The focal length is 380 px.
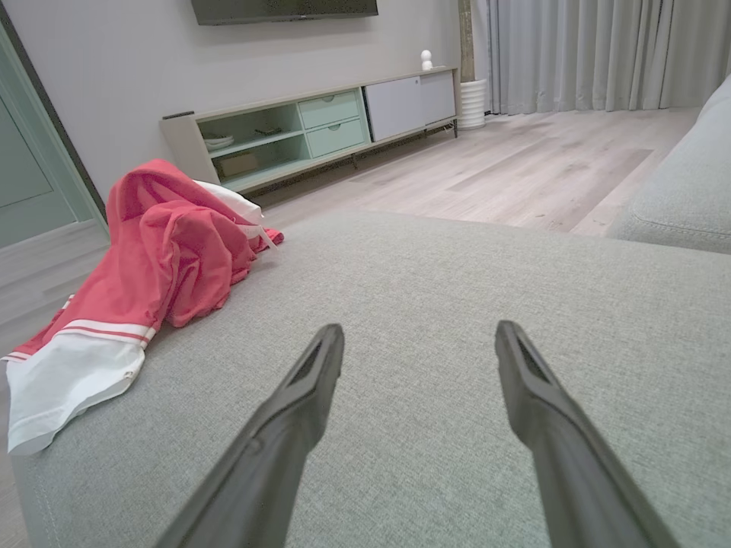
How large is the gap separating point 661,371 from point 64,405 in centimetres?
42.0

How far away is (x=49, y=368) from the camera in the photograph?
31.7 cm

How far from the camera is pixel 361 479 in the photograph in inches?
7.05

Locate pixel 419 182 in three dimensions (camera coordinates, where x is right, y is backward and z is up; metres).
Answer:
(0.300, -2.069, 0.500)

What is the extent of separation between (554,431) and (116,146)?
231.6 centimetres

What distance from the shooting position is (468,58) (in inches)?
122.28

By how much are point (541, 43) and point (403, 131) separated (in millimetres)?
1791

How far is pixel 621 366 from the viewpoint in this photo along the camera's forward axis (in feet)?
0.619

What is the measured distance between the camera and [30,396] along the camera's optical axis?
0.303 m

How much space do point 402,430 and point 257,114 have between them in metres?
2.323

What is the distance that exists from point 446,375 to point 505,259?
16.0 centimetres

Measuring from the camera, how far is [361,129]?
2.372 meters

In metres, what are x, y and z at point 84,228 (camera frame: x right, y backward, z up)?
(-1.705, -2.497, 0.270)

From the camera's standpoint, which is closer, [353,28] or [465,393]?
[465,393]

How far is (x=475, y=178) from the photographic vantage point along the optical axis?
195.1 cm

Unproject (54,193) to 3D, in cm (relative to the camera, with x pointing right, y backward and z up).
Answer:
(-189.0, -251.1, 48.5)

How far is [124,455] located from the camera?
0.822 ft

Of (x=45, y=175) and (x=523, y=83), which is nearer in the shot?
(x=45, y=175)

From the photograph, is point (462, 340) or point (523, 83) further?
point (523, 83)

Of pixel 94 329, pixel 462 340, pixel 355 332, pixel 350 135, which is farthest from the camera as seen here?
pixel 350 135

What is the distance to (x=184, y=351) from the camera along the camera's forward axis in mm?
329

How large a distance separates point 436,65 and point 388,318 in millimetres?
3433

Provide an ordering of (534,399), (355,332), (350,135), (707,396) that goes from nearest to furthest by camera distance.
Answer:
(534,399) → (707,396) → (355,332) → (350,135)
